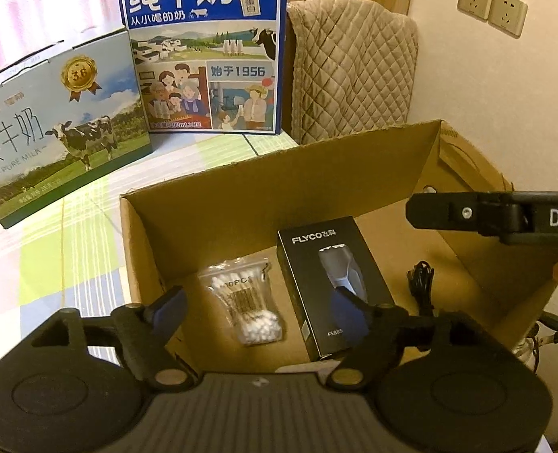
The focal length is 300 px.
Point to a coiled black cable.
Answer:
[421,284]

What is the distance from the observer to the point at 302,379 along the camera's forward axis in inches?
2.43

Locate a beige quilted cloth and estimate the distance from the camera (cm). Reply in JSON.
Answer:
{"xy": [349, 67], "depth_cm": 54.2}

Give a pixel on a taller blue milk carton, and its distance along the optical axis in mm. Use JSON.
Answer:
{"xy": [204, 47], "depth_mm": 345}

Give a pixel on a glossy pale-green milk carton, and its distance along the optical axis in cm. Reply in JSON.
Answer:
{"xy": [48, 132], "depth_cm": 28.2}

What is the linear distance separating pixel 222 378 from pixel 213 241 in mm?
219

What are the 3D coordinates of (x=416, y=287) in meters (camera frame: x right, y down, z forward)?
(0.146, 0.065, 0.289)

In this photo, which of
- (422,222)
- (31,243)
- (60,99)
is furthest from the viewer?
(31,243)

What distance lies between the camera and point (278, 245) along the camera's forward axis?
0.30 meters

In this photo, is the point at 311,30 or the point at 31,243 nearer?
the point at 31,243

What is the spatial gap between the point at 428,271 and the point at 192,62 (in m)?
0.40

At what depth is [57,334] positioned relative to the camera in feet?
0.24

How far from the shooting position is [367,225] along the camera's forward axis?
0.35 meters

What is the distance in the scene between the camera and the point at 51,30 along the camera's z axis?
2.386 ft

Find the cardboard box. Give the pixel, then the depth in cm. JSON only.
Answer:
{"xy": [229, 200], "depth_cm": 24.3}

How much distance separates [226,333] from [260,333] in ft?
0.12

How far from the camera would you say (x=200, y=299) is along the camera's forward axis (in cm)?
28.2

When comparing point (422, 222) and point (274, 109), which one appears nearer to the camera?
point (422, 222)

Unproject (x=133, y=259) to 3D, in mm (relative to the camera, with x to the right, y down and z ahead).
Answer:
(-86, 20, 164)

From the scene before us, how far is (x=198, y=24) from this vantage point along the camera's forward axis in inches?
12.49

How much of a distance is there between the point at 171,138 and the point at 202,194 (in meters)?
0.28

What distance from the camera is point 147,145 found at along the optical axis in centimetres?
40.8

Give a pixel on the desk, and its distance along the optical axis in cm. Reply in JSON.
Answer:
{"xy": [27, 268], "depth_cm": 27.9}
